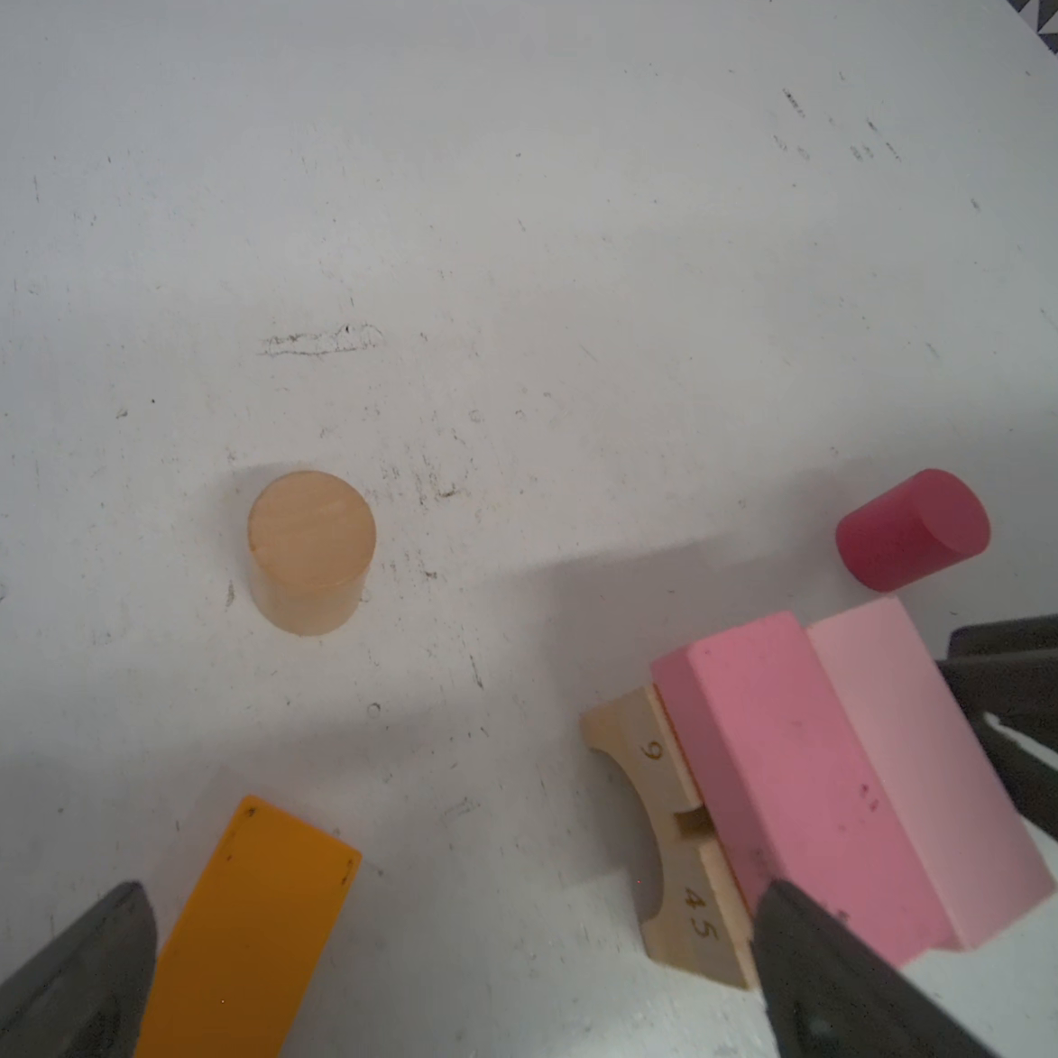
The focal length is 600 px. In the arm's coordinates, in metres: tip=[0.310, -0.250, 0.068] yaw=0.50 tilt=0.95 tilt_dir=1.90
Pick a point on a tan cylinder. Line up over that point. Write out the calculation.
Tan cylinder: at (312, 522)
Spot straight below the gripper: (387, 911)
Gap right in the image ≈ -0.025 m
Gap up in the image ≈ 0.076 m
Image right, in the arm's axes = (cos(yaw), sin(yaw)) = (cos(0.50), sin(0.50)) = (0.878, 0.479)
Image up, in the arm's axes = (-sin(yaw), cos(yaw)) = (-0.479, 0.878)
Move = gap right × image right + gap up × image up = -0.025 × (0.878, 0.479) + 0.076 × (-0.479, 0.878) = (-0.058, 0.055) m
Goal = tip + move = (0.310, -0.250) + (-0.058, 0.055) = (0.252, -0.195) m
Length of the move = √((-0.058)² + 0.055²) = 0.080 m
Already lined up (within 0.02 m)? 0.080 ≥ 0.02, so no
